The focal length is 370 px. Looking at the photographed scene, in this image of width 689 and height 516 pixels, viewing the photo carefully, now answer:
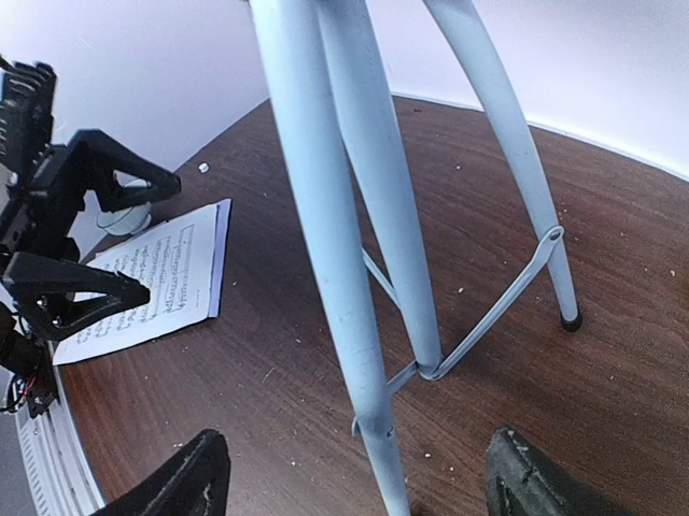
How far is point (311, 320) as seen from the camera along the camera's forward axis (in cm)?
35.1

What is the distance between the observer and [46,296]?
0.494 feet

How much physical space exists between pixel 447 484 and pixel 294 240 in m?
0.307

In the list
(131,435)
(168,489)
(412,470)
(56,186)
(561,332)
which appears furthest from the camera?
(131,435)

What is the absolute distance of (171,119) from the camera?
653 millimetres

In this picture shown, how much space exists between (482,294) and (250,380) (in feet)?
0.761

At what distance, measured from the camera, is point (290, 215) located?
46.0 cm

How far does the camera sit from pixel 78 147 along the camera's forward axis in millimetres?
191

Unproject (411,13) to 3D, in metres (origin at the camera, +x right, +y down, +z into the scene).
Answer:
(0.095, -0.373, 0.472)

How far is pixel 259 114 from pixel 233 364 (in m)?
0.534

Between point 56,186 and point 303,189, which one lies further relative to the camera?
point 56,186

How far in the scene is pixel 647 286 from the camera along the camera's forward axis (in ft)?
0.869

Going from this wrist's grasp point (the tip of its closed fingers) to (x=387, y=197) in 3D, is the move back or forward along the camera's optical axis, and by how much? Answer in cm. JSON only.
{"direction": "forward", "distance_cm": 4.4}

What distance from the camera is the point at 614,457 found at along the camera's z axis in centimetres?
19.4

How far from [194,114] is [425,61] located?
1.571ft

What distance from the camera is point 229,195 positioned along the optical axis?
1.740 feet

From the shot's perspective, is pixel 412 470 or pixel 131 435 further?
pixel 131 435

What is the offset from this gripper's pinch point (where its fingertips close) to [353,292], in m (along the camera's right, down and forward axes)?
(-0.001, -0.045, 0.002)

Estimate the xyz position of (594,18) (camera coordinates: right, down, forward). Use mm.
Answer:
(288, -278, 298)

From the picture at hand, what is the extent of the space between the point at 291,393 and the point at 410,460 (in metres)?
0.121

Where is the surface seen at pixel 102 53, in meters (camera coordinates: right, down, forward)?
(-0.454, -0.372, 0.492)

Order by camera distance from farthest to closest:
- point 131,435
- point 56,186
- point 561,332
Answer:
point 131,435 > point 561,332 > point 56,186

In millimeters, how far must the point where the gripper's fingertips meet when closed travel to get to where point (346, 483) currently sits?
196

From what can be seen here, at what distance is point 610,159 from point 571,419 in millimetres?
331

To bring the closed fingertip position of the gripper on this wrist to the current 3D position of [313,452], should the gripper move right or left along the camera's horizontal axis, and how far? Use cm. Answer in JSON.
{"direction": "left", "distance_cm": 3.1}

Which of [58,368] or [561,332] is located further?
[58,368]

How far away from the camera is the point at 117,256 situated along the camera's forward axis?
0.526 metres
